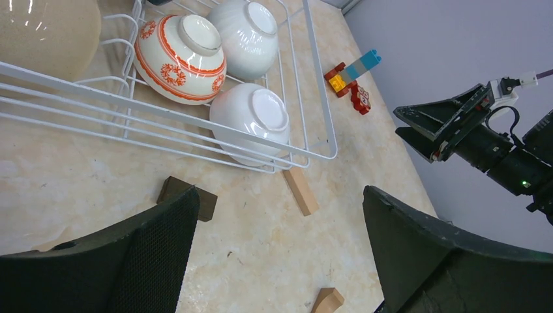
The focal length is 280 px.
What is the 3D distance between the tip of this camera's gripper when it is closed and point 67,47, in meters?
0.179

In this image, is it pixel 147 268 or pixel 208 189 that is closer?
pixel 147 268

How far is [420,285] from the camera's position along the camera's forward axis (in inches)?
3.45

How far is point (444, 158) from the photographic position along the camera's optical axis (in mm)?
455

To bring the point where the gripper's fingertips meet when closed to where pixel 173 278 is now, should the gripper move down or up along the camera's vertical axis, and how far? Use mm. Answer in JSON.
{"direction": "down", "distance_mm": 30}

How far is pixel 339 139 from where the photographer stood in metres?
0.577

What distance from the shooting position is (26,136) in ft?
0.794

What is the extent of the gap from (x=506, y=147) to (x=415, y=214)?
0.404 metres

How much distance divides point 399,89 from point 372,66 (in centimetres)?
30.9

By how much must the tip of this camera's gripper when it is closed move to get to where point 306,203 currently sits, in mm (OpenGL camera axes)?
(37, -50, -271)

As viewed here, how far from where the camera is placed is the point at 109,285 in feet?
0.235

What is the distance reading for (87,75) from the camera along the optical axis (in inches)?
11.63

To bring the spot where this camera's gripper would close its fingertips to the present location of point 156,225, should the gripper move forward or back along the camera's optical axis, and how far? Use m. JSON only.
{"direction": "back", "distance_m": 0.051}

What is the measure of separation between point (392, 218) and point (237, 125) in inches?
9.42

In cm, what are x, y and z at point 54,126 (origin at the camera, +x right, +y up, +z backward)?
(-21.0, 2.8, -25.8)

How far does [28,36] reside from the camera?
172 millimetres

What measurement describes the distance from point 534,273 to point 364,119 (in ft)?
2.195

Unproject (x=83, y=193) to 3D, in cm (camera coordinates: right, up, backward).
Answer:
(-18.0, -3.3, -25.4)

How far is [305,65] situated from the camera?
0.599m

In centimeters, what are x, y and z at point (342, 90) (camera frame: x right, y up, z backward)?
(13.4, 14.5, -62.2)

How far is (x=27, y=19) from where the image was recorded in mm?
170

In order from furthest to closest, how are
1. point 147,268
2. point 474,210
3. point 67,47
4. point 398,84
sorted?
point 398,84, point 474,210, point 67,47, point 147,268

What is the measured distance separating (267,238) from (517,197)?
682mm

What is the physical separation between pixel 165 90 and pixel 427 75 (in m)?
0.731

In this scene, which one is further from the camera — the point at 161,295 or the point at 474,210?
the point at 474,210

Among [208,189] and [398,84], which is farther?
[398,84]

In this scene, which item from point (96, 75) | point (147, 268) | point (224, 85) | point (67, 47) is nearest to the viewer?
point (147, 268)
